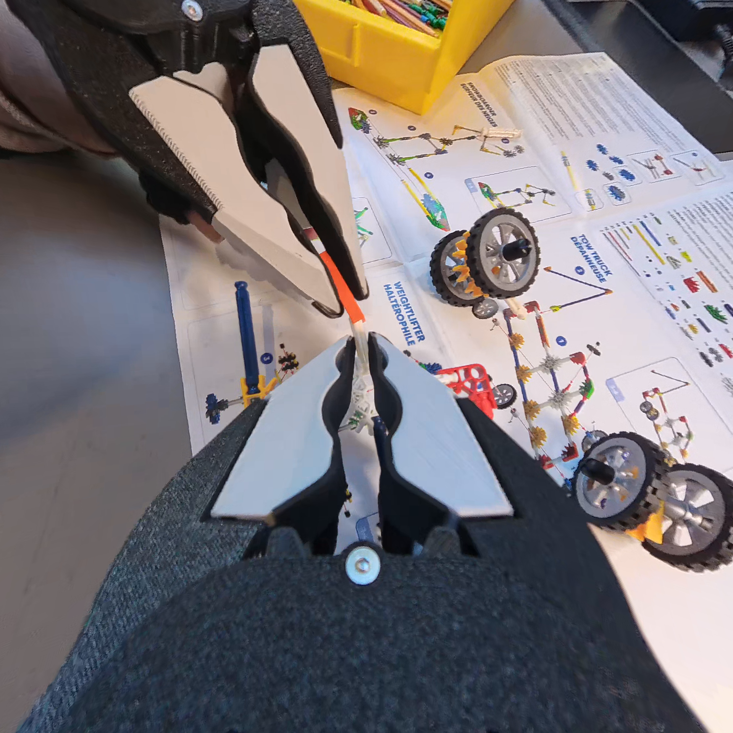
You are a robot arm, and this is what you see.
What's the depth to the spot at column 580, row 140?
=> 25.7 cm
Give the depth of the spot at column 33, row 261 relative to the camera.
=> 18.5 cm
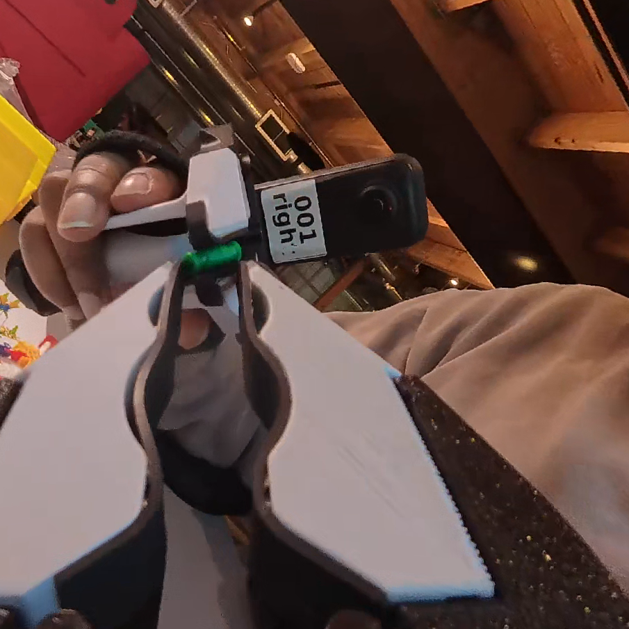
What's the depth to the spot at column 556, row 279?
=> 532.3 cm
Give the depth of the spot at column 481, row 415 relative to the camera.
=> 37.0 cm
